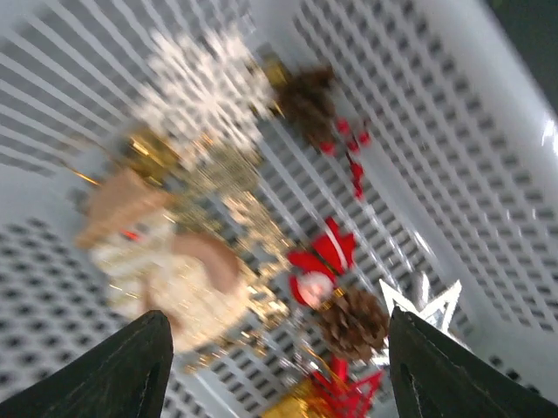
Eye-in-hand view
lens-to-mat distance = No mat in view.
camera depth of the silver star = 23.5cm.
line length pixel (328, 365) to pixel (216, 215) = 12.5cm.
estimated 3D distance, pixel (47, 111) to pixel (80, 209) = 7.3cm.
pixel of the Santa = (321, 266)
